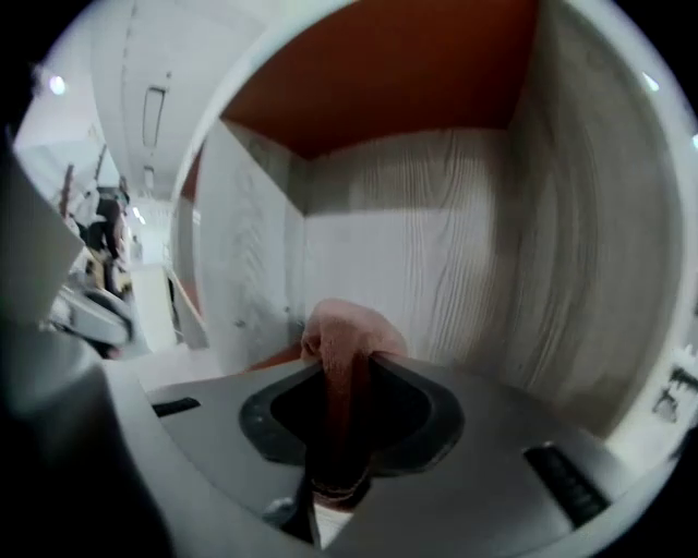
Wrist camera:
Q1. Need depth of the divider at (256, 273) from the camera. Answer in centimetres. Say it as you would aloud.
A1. seventeen centimetres

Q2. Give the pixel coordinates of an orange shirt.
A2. not in frame

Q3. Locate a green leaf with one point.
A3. not found

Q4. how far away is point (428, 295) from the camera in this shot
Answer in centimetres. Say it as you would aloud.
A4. fifteen centimetres

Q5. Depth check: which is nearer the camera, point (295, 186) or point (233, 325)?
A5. point (233, 325)

